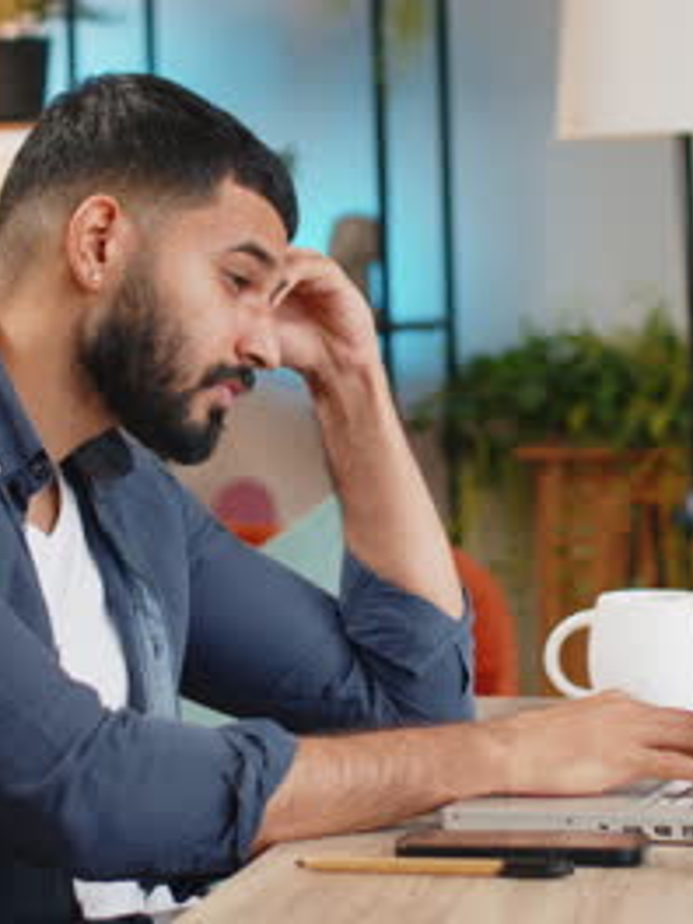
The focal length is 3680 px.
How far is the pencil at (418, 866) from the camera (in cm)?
232.1
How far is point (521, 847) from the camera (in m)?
2.351
